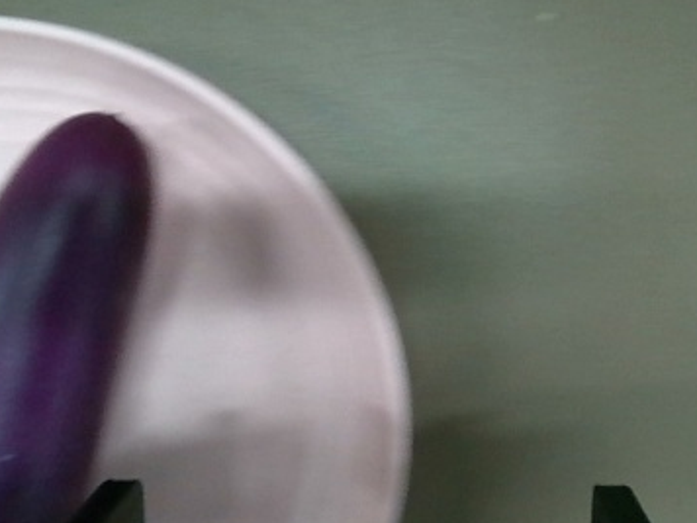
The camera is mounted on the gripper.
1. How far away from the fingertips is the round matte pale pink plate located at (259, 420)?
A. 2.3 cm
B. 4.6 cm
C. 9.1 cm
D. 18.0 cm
B.
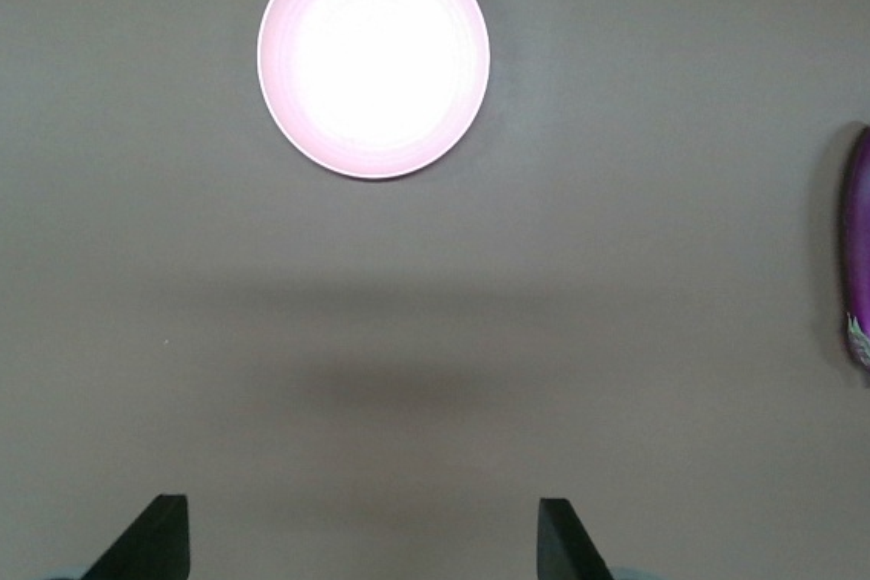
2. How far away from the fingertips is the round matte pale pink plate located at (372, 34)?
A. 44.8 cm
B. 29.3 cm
A.
